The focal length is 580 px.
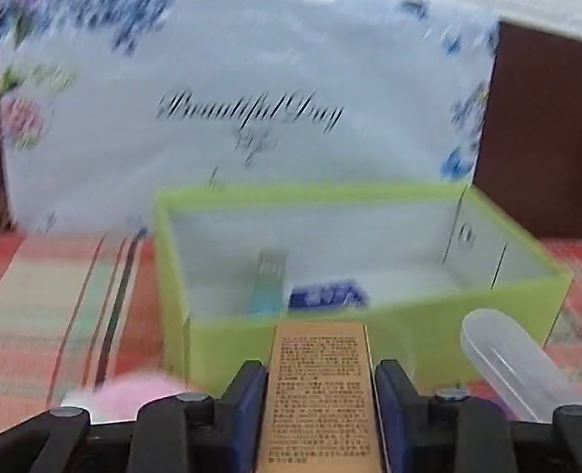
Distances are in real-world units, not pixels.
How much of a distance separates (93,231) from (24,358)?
201 millimetres

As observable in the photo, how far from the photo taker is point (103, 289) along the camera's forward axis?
46.0 centimetres

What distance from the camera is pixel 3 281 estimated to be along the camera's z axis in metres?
0.451

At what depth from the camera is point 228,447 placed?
3.82 inches

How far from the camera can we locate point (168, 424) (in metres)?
0.092

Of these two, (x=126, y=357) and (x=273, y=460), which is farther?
(x=126, y=357)

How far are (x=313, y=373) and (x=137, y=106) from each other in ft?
1.381

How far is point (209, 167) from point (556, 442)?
48.3cm

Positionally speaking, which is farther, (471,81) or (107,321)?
(471,81)

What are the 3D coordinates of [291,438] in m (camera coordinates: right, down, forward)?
(0.000, 0.043, 0.117)

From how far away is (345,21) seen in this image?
498mm

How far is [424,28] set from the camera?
511 millimetres

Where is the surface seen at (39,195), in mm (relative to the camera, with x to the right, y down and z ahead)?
(-247, -39, 525)

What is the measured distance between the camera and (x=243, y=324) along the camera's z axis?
1.000 ft

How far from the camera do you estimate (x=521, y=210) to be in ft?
2.029

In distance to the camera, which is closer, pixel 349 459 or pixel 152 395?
pixel 349 459

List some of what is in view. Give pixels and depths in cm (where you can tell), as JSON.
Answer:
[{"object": "small gold cardboard box", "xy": [319, 417], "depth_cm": 12.2}, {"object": "open lime-green cardboard bin", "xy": [377, 309]}]

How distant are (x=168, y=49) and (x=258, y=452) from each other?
438 mm
